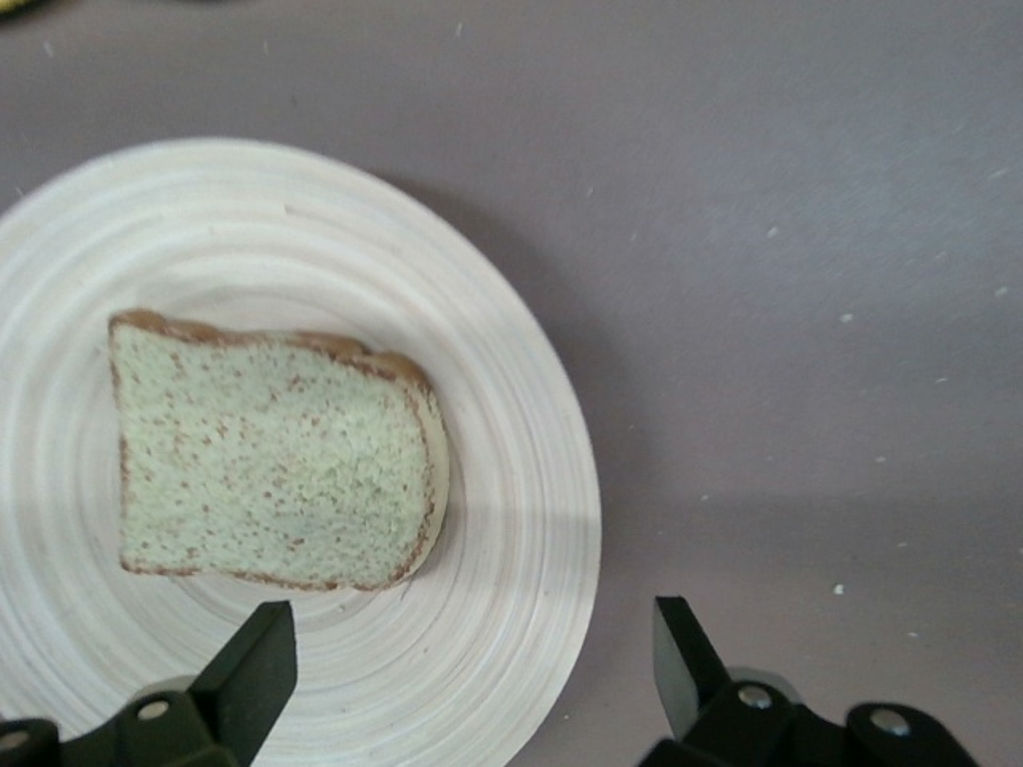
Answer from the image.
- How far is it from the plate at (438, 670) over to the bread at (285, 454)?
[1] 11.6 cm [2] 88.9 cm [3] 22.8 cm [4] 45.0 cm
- [1] 11.6 cm
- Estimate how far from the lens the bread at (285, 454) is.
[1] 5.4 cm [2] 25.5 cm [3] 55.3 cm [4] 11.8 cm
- [2] 25.5 cm
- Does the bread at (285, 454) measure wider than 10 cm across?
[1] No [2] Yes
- [2] Yes
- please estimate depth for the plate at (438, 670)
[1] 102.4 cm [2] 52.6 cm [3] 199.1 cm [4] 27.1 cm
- [4] 27.1 cm
